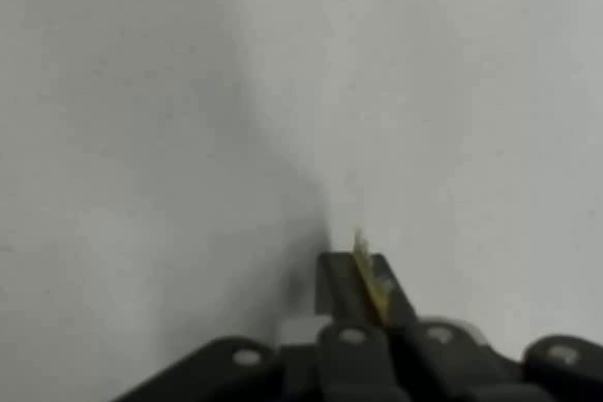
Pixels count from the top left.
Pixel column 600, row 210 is 0.0 cm above the table.
